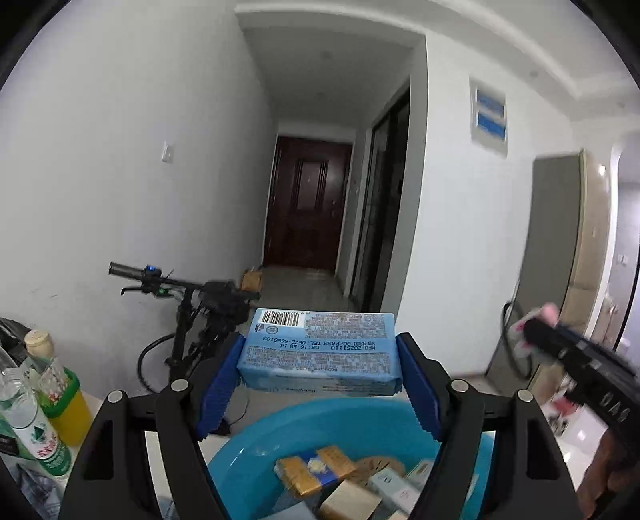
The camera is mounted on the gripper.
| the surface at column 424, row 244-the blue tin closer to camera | Not in view. |
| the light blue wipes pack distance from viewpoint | 10.3 centimeters. |
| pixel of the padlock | Not in this picture. |
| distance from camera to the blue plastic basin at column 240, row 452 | 17.9 centimeters. |
